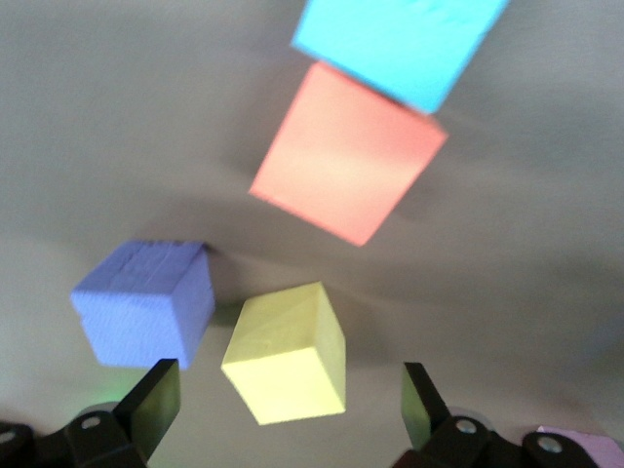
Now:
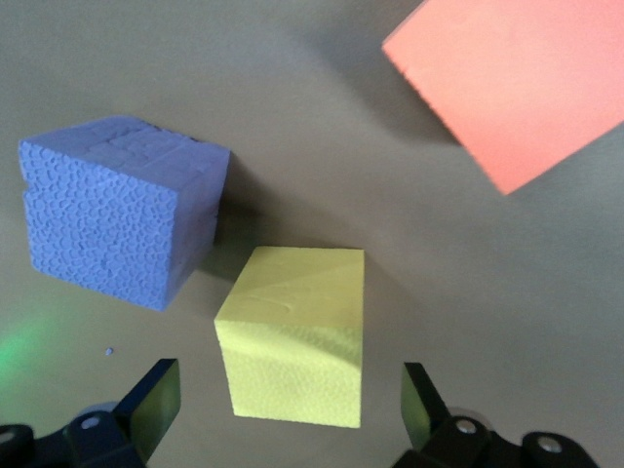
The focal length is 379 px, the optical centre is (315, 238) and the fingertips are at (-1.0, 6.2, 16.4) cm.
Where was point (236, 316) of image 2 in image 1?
[235, 358]
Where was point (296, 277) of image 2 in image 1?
[274, 317]
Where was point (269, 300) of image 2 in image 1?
[255, 341]
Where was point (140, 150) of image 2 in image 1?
[143, 268]
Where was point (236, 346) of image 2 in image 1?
[241, 379]
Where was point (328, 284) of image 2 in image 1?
[293, 317]
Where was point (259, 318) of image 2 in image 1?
[250, 356]
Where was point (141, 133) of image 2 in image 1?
[141, 252]
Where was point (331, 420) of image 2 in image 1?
[323, 412]
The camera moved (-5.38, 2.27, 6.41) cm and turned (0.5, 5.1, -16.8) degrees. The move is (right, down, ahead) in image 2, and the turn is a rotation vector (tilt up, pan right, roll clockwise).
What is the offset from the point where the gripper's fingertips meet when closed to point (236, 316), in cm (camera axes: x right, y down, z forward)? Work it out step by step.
Match in image 1: (235, 358)
Lens distortion: small
With the camera's turn undone = (235, 358) rotated by (-0.5, -5.1, 16.8) degrees = (166, 331)
Shift in x = 166 - 236 = -70 px
Pixels from centre = 166 - 315 = -149 px
Depth = (focal length · move right - pixels from centre · move ahead) / shift = (379 · (-5.38) - (-149) · 6.41) / (-70) = (-2039.02 - (-955.09)) / (-70) = -1083.93 / (-70) = 15.5 cm
Right of the camera = (x - centre x) · depth / focal length = (236 - 315) · 15.5 / 379 = -3.2 cm
Down from the camera = (y - centre y) · depth / focal length = (316 - 238) · 15.5 / 379 = 3.2 cm
From the fingertips = (right, down, depth) - fingertips = (-3.2, 3.2, 15.5) - (-1.0, 6.2, 16.4) = (-2.2, -3.0, -0.9) cm
Would closing now pinch that exact spot? no
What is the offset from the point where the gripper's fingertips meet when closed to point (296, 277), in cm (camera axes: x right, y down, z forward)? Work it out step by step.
Match in image 1: (274, 317)
Lens distortion: small
With the camera's turn undone = (274, 317) rotated by (-0.5, -5.1, 16.8) degrees = (218, 301)
Shift in x = 218 - 296 = -78 px
Pixels from centre = 218 - 315 = -97 px
Depth = (focal length · move right - pixels from centre · move ahead) / shift = (379 · (-5.38) - (-97) · 6.41) / (-78) = (-2039.02 - (-621.77)) / (-78) = -1417.25 / (-78) = 18.2 cm
Right of the camera = (x - centre x) · depth / focal length = (296 - 315) · 18.2 / 379 = -0.9 cm
Down from the camera = (y - centre y) · depth / focal length = (277 - 238) · 18.2 / 379 = 1.9 cm
From the fingertips = (right, down, depth) - fingertips = (-0.9, 1.9, 18.2) - (-1.0, 6.2, 16.4) = (0.1, -4.3, 1.8) cm
Would closing now pinch that exact spot? no
